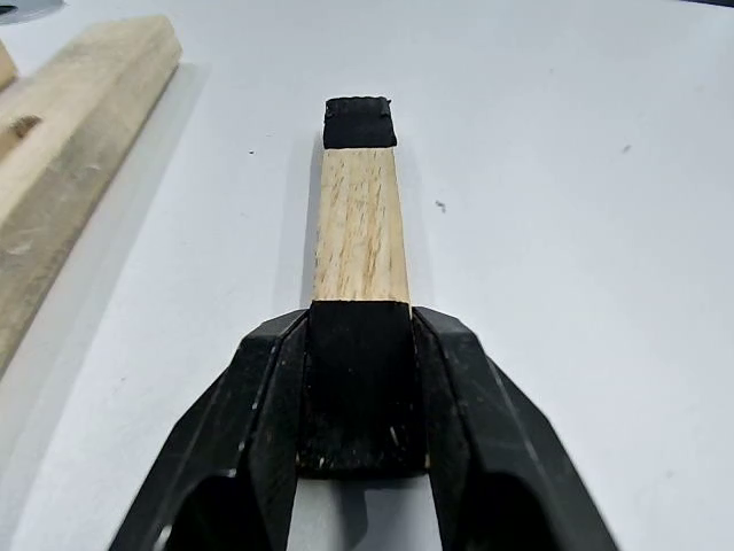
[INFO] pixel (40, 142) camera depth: 11.3 cm
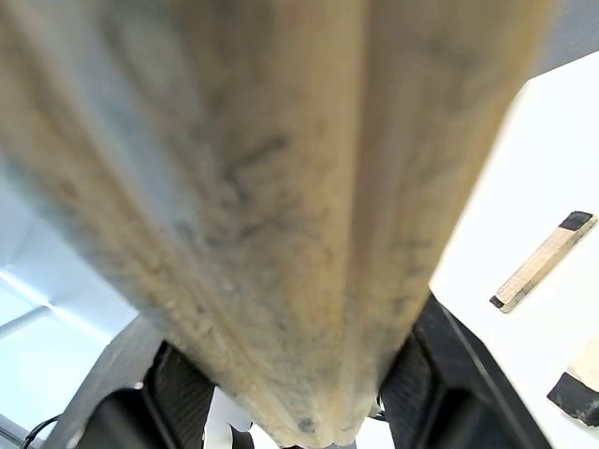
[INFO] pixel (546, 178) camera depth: 39.9 cm
